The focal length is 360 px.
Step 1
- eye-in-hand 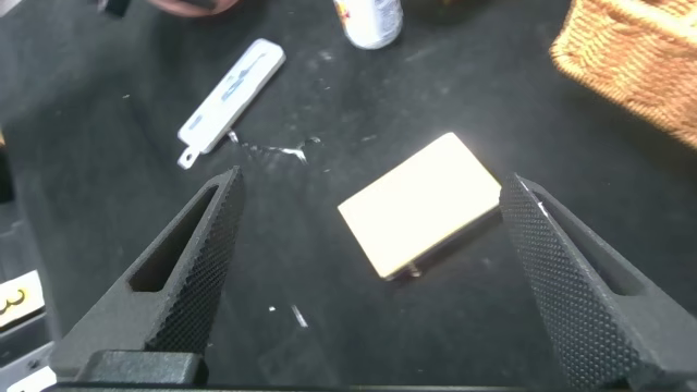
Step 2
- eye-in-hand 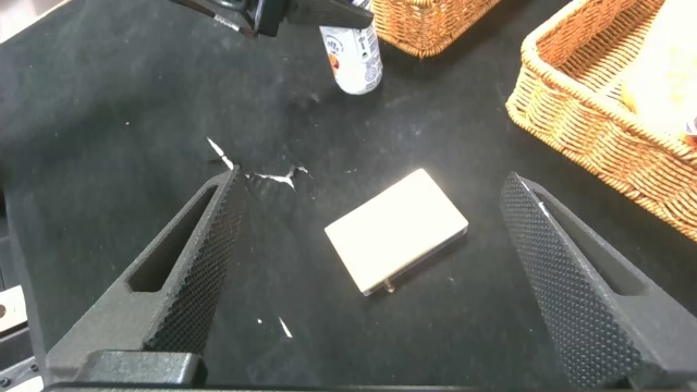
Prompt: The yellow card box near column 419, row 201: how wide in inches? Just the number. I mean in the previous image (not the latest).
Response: 2.4

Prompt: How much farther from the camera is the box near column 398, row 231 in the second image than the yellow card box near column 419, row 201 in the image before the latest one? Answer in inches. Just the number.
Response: 1.5

